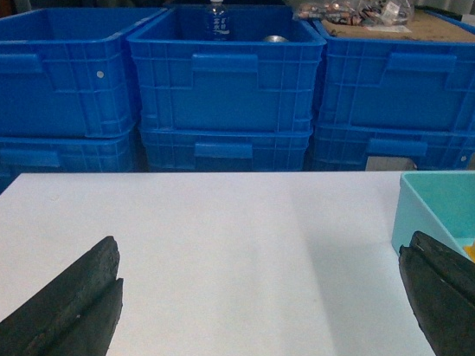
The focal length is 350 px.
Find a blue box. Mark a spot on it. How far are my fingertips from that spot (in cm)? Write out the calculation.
Where the fingertips would meet: at (264, 241), depth ≈ 10.0 cm
Blue box: at (240, 84), depth ≈ 57.4 cm
Ahead = object depth − fingertip depth = 57.4 − 10.0 = 47.4 cm
Right of the fingertips ≈ 0.1 cm
Down from the fingertips ≈ -15.1 cm
Total distance = √(ahead² + right² + down²) = √(47.4² + 0.1² + (-15.1)²) = 49.7 cm
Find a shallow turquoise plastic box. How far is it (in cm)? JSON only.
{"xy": [432, 213], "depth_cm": 34.9}
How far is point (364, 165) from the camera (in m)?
0.689
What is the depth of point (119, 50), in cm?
54.3
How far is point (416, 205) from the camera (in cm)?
37.8
